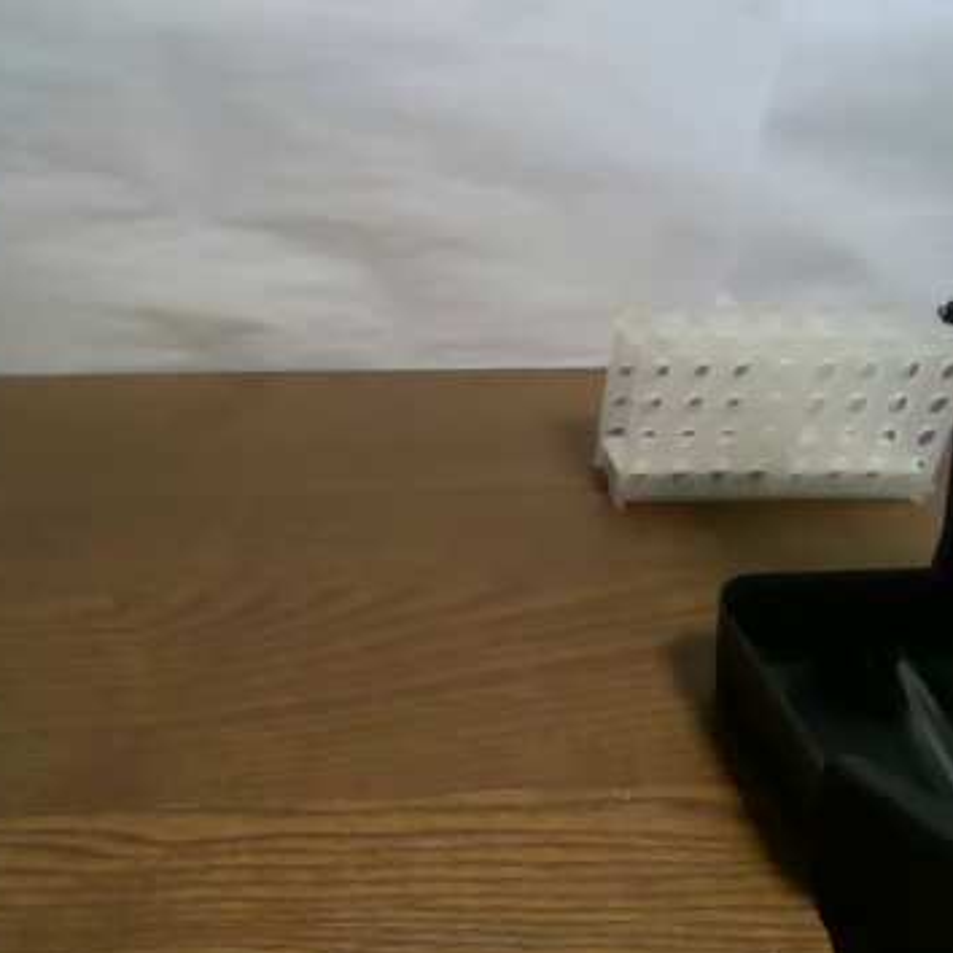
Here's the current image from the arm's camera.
the white perforated rack at x=765, y=405 side relative to gripper (left/right):
right
the white perforated rack at x=765, y=405 ahead of fingertips along the approach axis:
36.4 centimetres
